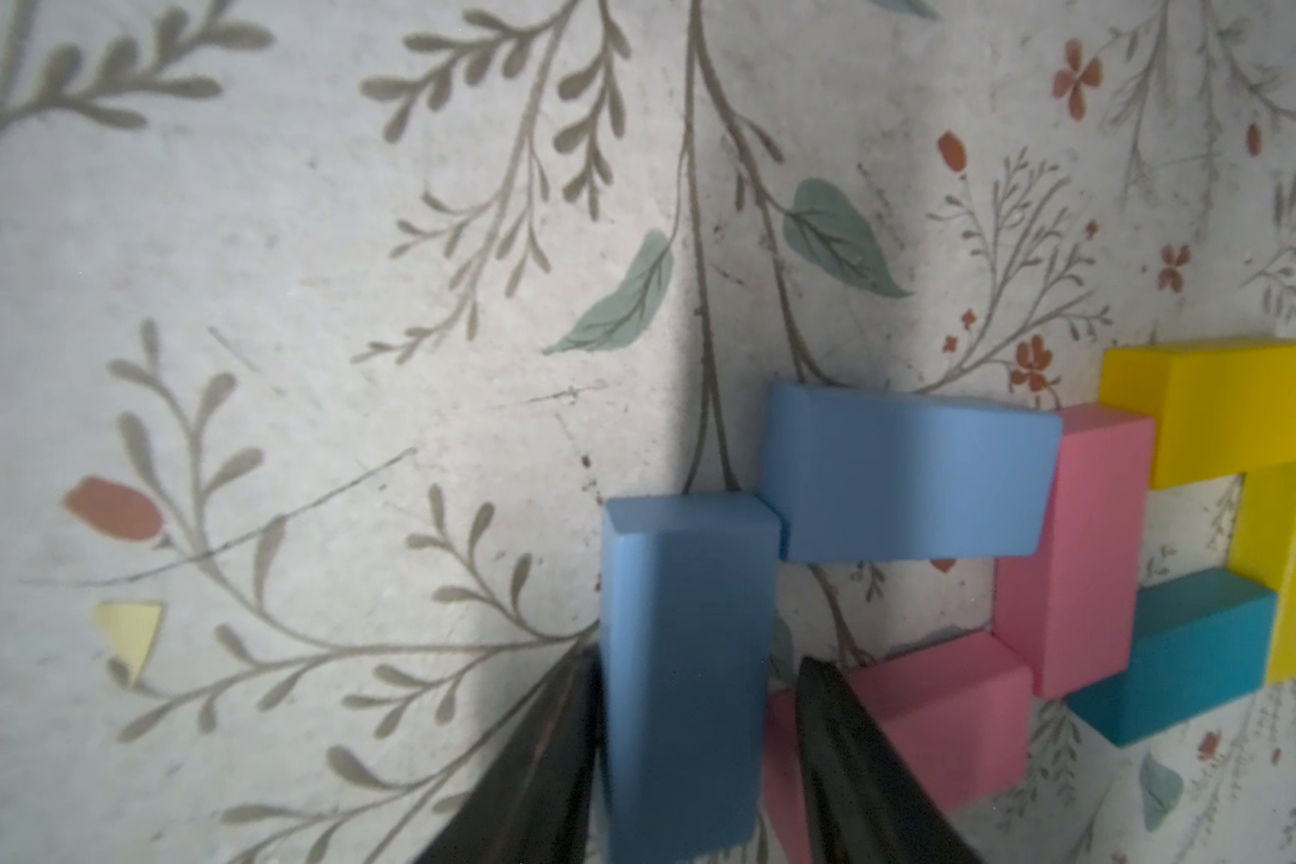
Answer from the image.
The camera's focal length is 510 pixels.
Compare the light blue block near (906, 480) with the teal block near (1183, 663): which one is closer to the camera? the light blue block
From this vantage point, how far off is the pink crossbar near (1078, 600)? about 11.7 centimetres
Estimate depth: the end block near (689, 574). about 8.1 centimetres
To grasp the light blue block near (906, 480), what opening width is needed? about 3.0 centimetres
